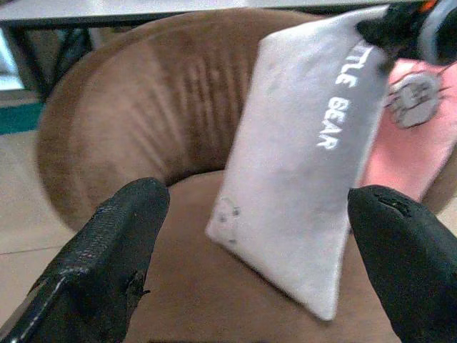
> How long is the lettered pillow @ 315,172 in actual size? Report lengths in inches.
About 16.1in, I think.
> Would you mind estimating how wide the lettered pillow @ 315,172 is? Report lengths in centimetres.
Probably around 21.2cm.
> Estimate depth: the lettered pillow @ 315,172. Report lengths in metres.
The camera is 0.410m from the lettered pillow @ 315,172.
